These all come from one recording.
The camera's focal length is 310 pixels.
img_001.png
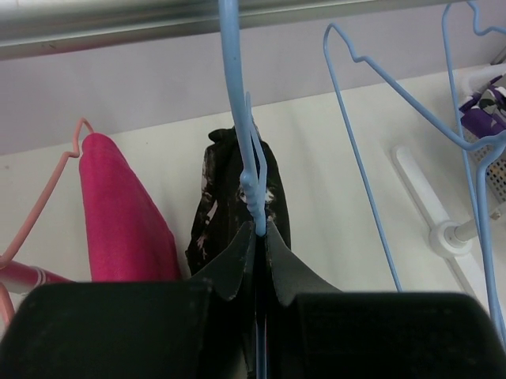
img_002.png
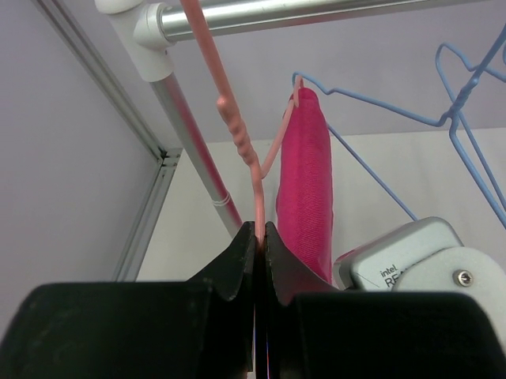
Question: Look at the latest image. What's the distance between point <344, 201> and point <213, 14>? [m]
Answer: 0.497 m

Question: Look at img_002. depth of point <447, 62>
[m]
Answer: 0.533 m

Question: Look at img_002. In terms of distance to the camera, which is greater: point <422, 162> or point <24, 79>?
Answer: point <422, 162>

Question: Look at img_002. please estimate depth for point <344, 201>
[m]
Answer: 0.614 m

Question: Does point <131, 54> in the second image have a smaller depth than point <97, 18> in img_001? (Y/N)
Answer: N

